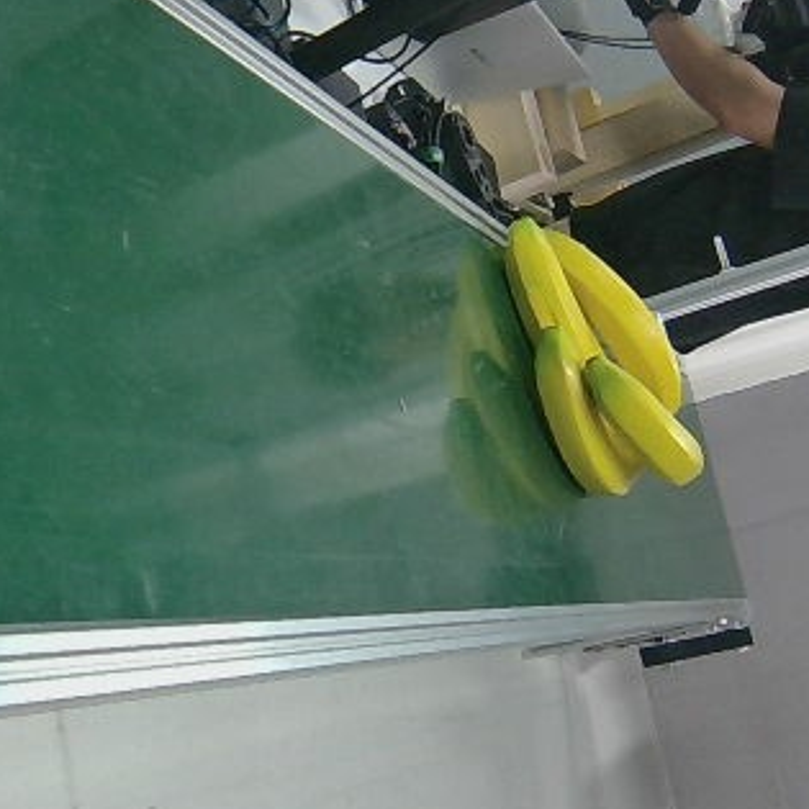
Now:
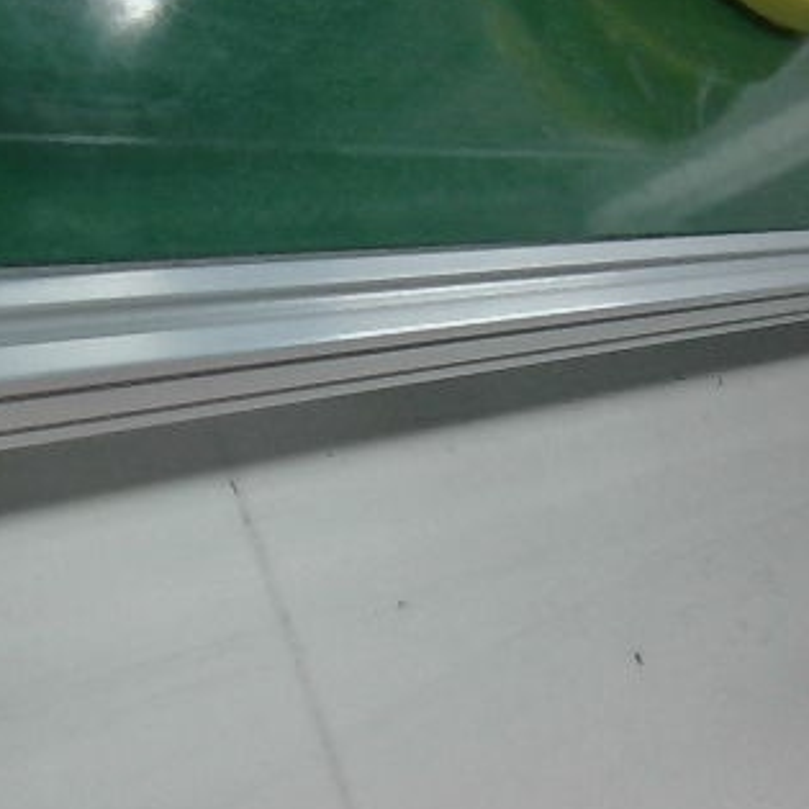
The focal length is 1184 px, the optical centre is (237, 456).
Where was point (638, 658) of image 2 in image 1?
out of view
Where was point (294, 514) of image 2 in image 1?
[91, 727]
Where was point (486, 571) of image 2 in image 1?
[209, 789]
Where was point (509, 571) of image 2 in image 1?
[224, 791]
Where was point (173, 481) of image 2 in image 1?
hidden
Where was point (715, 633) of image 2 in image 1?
out of view
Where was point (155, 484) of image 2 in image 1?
hidden
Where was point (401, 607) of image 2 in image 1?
out of view
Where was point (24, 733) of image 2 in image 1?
out of view
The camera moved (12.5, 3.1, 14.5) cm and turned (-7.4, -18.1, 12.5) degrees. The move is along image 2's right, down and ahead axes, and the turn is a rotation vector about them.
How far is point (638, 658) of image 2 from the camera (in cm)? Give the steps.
In image 1: out of view, so can't triangulate
Depth by eye ~ 60.0 cm
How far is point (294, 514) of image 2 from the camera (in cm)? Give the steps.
In image 1: (91, 727)
Lens distortion: small
With the camera's turn undone = (91, 727) rotated by (7.4, 18.1, -12.5) degrees = (511, 557)
Disparity in x = 511 - 294 = 217 px
Pixels from centre = 511 - 237 = 274 px
Depth = (focal length * move right - pixels from centre * move ahead) / disparity = (1184 * 12.5 - 274 * 14.5) / 217 = (14800 - 3973) / 217 = 10827 / 217 = 49.9 cm
